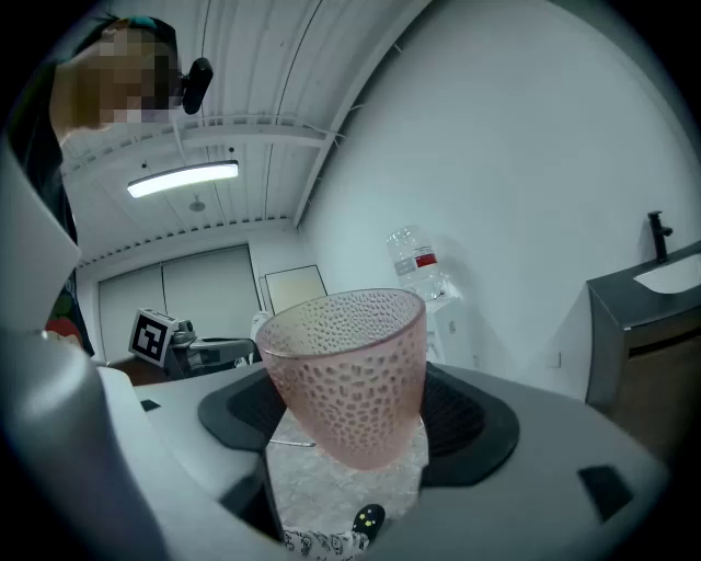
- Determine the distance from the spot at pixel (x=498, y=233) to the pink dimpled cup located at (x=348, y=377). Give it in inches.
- roughly 39.4 inches
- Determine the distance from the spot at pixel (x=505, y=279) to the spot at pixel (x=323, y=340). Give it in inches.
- roughly 39.4 inches
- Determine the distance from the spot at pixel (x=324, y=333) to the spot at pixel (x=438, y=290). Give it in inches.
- roughly 35.3 inches
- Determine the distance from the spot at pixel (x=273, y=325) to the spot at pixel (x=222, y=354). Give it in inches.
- roughly 8.7 inches
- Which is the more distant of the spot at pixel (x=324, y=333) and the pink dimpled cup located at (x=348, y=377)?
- the spot at pixel (x=324, y=333)
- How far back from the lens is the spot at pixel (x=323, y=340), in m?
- roughly 0.102 meters
